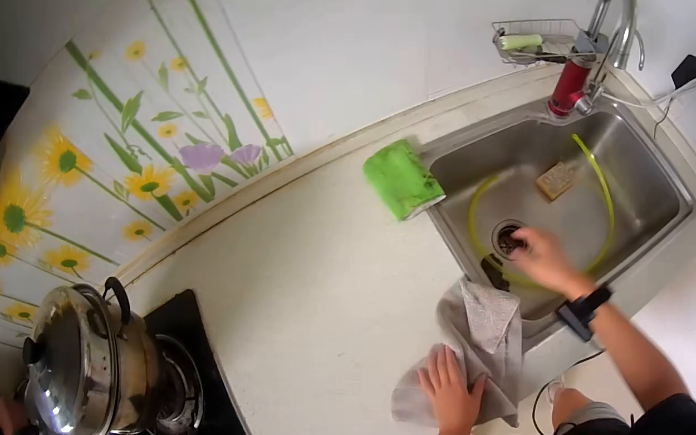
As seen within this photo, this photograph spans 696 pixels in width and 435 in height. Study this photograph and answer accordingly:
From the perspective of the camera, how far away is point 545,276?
1.316 feet

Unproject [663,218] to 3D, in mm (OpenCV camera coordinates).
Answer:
(804, -17, 611)

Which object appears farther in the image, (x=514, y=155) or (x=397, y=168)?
(x=514, y=155)

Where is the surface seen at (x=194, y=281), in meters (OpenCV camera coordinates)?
(-0.331, 0.125, 0.669)

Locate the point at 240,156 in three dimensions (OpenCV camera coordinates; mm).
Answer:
(-204, -113, 614)

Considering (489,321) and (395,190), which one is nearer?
(489,321)

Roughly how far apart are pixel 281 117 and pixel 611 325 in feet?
3.350

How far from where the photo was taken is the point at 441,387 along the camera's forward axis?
46.3cm

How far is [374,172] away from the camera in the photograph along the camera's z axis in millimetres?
666

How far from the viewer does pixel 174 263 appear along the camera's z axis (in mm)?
695

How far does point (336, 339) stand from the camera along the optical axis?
1.857ft

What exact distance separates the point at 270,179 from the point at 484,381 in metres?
0.546

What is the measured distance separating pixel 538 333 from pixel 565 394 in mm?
352

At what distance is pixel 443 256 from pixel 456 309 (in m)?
0.101

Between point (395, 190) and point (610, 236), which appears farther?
point (610, 236)

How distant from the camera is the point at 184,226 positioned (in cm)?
68.9

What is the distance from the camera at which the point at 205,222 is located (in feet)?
2.308

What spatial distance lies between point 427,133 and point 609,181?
543 millimetres

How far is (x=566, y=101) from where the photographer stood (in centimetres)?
59.1

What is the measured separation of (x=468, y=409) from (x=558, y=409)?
41.5cm

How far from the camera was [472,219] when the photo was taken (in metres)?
0.811
